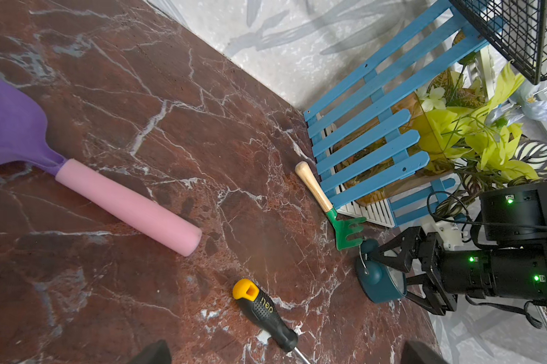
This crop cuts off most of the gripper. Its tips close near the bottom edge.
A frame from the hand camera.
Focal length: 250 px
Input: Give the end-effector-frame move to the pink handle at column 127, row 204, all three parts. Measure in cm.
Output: 11.5 left, 1.4 up and 10.1 forward
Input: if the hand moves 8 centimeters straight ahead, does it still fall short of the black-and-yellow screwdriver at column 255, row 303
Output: Yes
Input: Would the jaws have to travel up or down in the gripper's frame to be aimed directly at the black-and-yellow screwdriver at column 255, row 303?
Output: down
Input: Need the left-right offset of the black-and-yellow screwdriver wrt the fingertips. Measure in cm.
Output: 2.7 left
